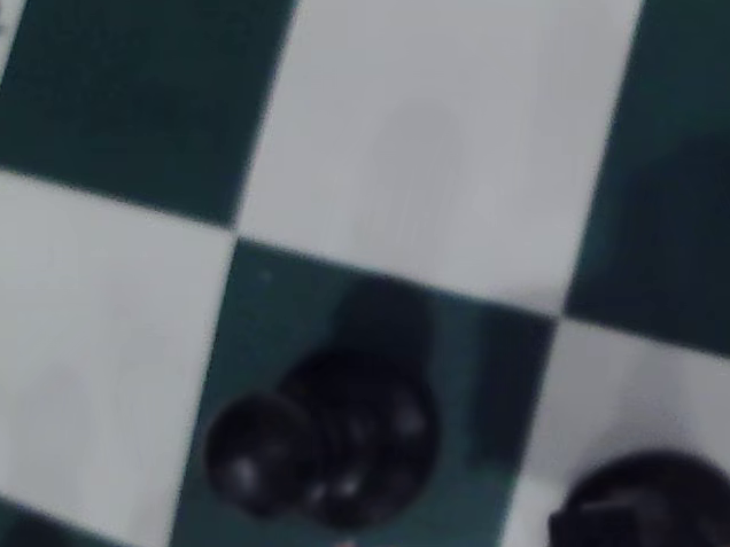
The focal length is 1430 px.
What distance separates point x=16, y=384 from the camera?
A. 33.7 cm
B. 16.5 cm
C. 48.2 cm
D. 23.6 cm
B

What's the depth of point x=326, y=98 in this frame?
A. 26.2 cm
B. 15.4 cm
B

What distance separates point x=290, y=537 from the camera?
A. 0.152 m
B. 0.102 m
A

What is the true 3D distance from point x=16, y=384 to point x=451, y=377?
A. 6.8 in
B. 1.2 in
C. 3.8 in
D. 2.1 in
D

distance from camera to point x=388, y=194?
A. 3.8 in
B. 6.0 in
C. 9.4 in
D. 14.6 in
B

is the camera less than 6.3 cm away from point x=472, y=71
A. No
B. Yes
A

